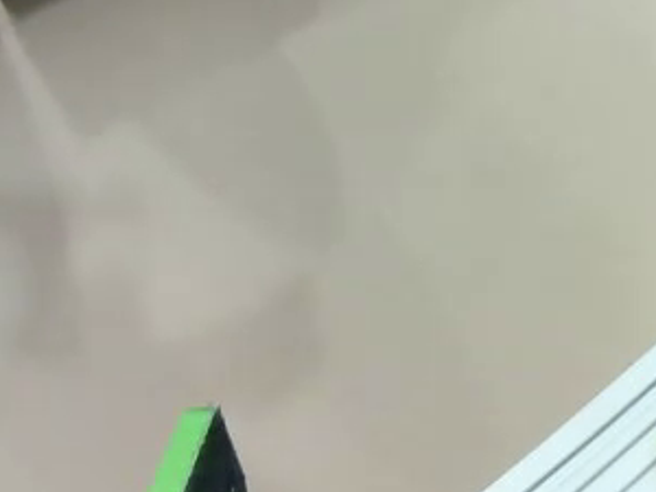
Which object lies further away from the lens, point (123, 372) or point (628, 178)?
point (628, 178)
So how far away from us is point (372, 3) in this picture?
16.2 in
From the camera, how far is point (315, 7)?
15.9 in
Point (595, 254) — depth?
17.6 in
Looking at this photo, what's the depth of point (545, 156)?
17.3 in
